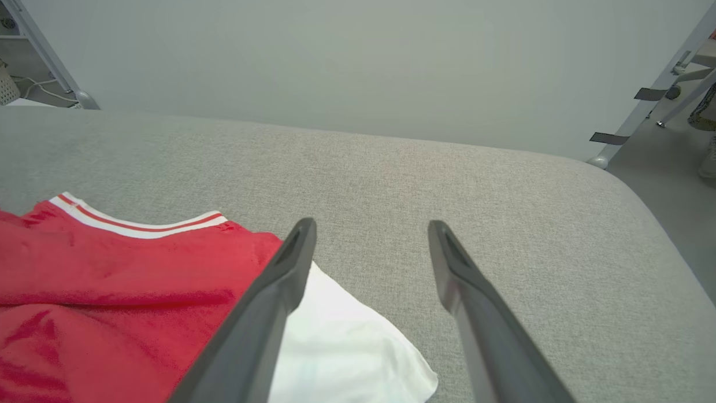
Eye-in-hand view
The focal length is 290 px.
Q: Please determine how far apart the point at (77, 126) and the point at (568, 91) are. Use m. Return JSON.
A: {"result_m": 0.743}
Q: Could you tell me how far apart the point at (634, 387) and the point at (399, 30) really are? Use m. Return JSON.
A: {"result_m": 0.498}
Q: How far from the camera would you say the point at (77, 126) is? Use m. Return JSON.
A: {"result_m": 0.359}
Q: Is the point at (568, 91) more in the foreground than the point at (634, 387)? Return JSON.
A: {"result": false}
Q: Which has the larger distance to the camera, the point at (454, 45) or the point at (568, 249)? Return JSON.
A: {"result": "point at (454, 45)"}
